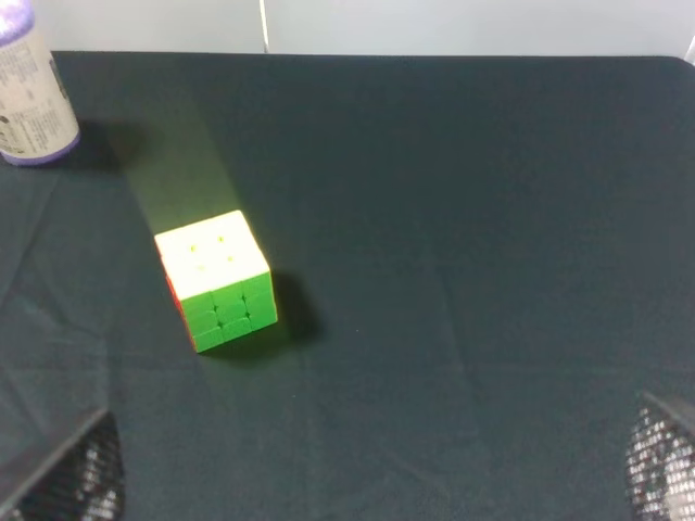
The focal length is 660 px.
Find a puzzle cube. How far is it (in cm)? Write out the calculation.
Pixel: (215, 266)
Endpoints: (197, 222), (242, 334)
Size in pixels = √((242 - 197)² + (334 - 222)²) = 121 px
Real size ≈ 7.8 cm
Distance from the camera = focal length × real size / size in pixels = 660 × 7.8 / 121 = 42.5 cm
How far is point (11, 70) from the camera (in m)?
0.469
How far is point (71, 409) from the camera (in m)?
0.400
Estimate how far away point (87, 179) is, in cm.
52.7
